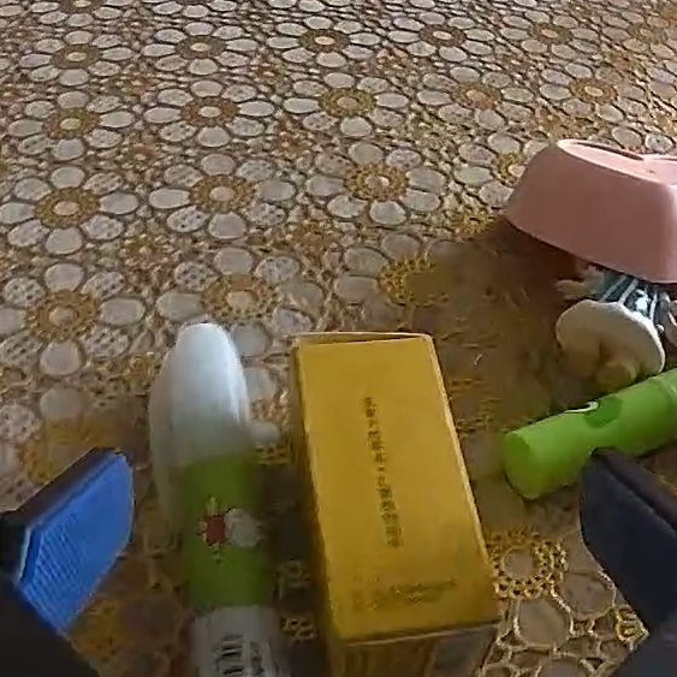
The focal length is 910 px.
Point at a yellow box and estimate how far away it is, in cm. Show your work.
Position in the image: (386, 493)
Edge pixels: (310, 523), (475, 502)
Apparent size = √((475 - 310)² + (523 - 502)²) = 166 px
Actual size ≈ 3.1 cm
Distance from the camera = focal length · actual size / apparent size = 910 · 3.1 / 166 = 17.0 cm
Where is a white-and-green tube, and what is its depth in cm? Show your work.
Position in the image: (218, 481)
Edge pixels: (167, 532), (265, 515)
Apparent size = √((265 - 167)² + (532 - 515)²) = 99 px
Actual size ≈ 2.0 cm
Distance from the camera = focal length · actual size / apparent size = 910 · 2.0 / 99 = 18.4 cm
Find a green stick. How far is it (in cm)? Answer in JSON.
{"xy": [633, 421], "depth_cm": 19.9}
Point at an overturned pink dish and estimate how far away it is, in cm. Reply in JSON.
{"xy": [633, 208], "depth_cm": 22.8}
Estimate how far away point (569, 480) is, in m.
0.20
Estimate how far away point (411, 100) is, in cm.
32.2
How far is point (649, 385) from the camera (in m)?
0.21
